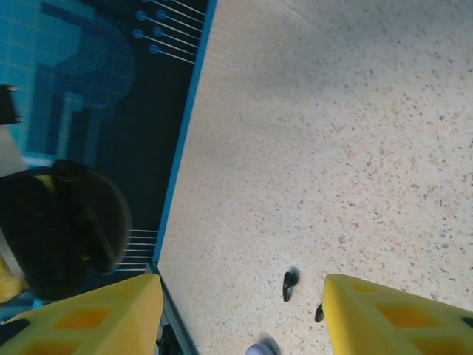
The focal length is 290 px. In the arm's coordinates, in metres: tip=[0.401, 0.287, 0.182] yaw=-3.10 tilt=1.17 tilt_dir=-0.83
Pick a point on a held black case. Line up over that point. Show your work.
Held black case: pixel (67, 222)
Where the gripper would land: (466, 280)
Offset right in the picture ≈ -0.039 m
Offset up in the picture ≈ 0.023 m
Picture right, in the arm's axes = (cos(yaw), sin(yaw)) = (cos(-3.10), sin(-3.10)) = (-0.999, -0.042)
Picture up, in the arm's axes = (-sin(yaw), cos(yaw)) = (0.042, -0.999)
Move = offset right * picture right + offset up * picture up = -0.039 * (-0.999, -0.042) + 0.023 * (0.042, -0.999) = (0.040, -0.021) m
Goal = tip + move = (0.401, 0.287) + (0.040, -0.021) = (0.441, 0.266) m
Length of the move = sqrt(0.040^2 + (-0.021)^2) = 0.045 m
Lined up before the move (within 0.02 m)? 0.045 >= 0.02, so no
